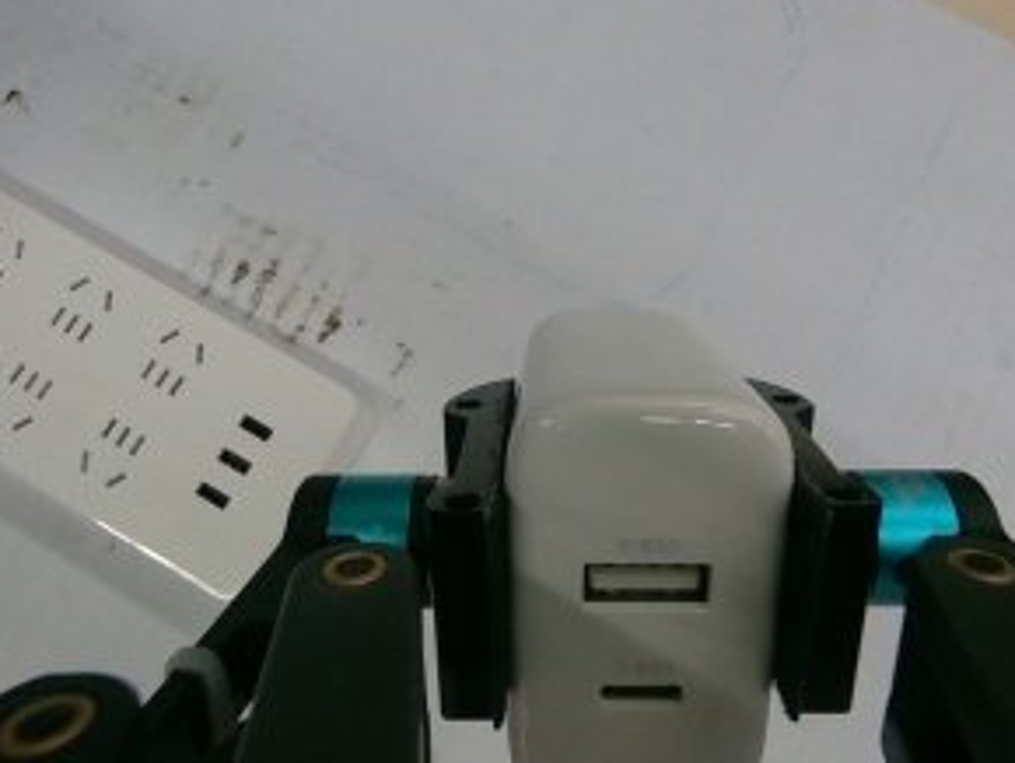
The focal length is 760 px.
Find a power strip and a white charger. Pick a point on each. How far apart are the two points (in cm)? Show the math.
Power strip: at (113, 393), depth ≈ 27.7 cm
White charger: at (649, 456), depth ≈ 7.7 cm
Difference in the image plane ≈ 16.8 cm
Depth difference = 27.7 − 7.7 = 20.0 cm
Distance = √(difference in the image plane² + depth difference²) = √(16.8² + 20.0²) = 26.1 cm
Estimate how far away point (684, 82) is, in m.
0.333
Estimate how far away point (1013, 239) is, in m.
0.319
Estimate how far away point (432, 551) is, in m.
0.076
